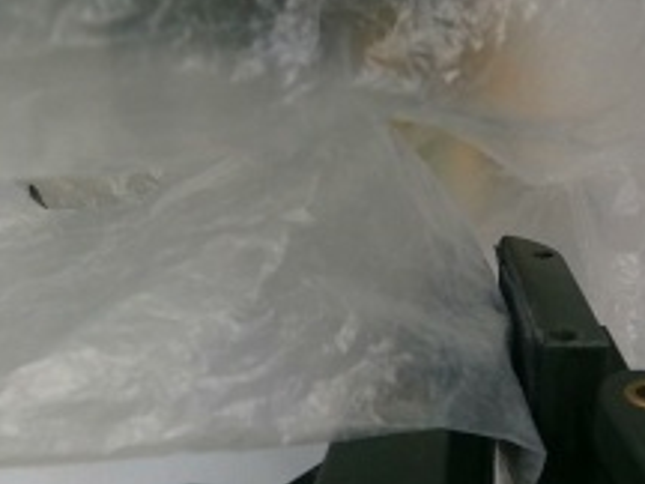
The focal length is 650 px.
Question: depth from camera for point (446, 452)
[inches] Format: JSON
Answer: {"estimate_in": 2.5}

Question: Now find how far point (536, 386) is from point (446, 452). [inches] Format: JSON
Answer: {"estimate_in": 0.7}

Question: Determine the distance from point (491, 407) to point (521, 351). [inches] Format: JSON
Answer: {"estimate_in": 0.4}

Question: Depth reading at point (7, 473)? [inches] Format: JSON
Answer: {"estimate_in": 6.7}

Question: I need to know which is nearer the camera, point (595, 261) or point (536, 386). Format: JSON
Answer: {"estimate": "point (536, 386)"}

